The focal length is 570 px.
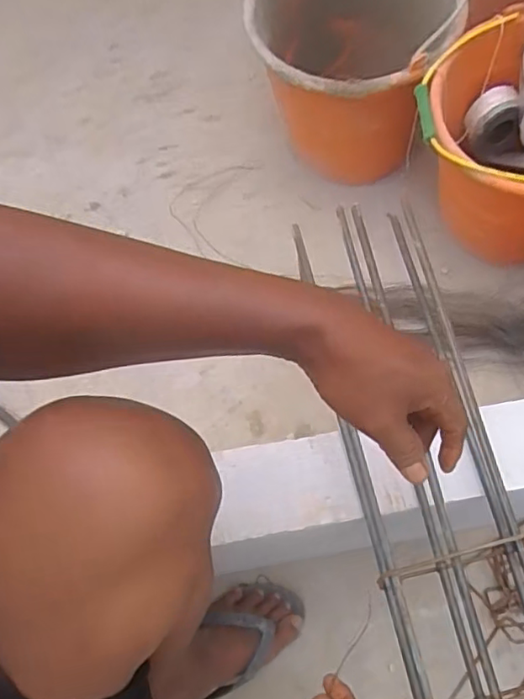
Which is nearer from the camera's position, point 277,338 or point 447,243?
point 277,338

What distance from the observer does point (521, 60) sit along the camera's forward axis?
89.5cm

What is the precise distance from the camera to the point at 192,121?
1214 mm

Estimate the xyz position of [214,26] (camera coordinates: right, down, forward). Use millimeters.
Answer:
(-72, -586, 1271)

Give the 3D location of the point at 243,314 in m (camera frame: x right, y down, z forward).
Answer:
(-0.008, -0.015, 0.316)

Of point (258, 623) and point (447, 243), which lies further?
point (447, 243)

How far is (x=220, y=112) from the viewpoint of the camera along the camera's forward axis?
120.2 cm

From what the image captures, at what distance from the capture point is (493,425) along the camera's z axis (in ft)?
1.99

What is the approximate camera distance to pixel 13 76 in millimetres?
1378

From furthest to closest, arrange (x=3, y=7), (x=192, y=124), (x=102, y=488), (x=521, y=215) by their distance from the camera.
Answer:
1. (x=3, y=7)
2. (x=192, y=124)
3. (x=521, y=215)
4. (x=102, y=488)

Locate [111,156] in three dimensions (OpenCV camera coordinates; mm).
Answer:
(-264, -335, 1218)

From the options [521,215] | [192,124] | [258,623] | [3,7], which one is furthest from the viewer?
[3,7]

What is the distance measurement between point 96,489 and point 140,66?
3.792ft

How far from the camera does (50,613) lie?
315mm

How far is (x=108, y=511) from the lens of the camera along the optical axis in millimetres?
302

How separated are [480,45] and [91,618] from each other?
0.92 metres

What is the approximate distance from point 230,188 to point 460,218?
1.405ft

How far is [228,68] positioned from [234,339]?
104.0cm

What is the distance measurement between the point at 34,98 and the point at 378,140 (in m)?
0.72

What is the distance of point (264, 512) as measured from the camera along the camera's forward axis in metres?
0.58

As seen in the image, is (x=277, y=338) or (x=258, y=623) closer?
(x=277, y=338)

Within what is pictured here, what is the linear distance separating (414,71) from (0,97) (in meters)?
0.91

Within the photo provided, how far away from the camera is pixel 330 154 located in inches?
43.01
